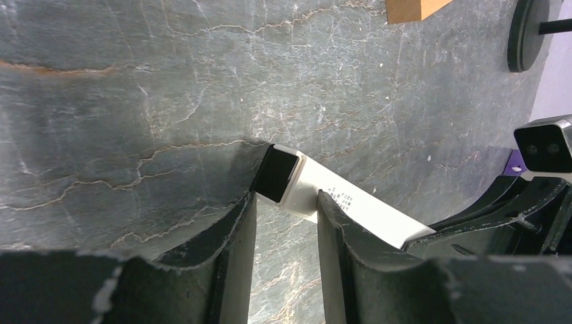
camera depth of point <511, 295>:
3.2cm
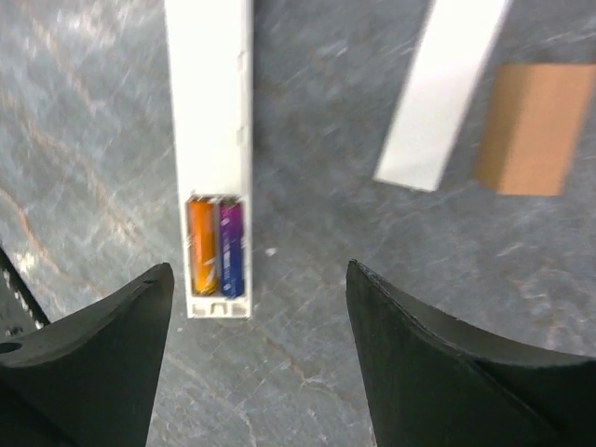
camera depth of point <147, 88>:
16.5cm
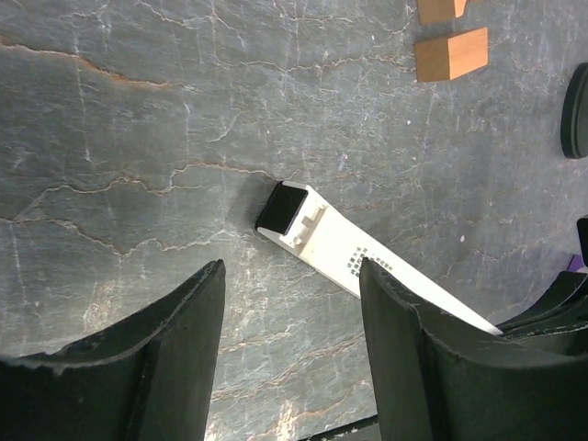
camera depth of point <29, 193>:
13.5cm
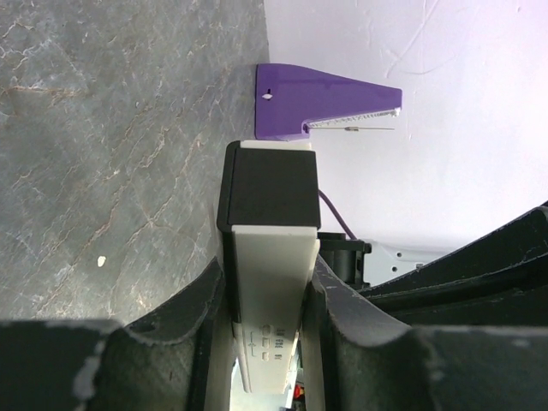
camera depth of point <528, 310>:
14.1cm
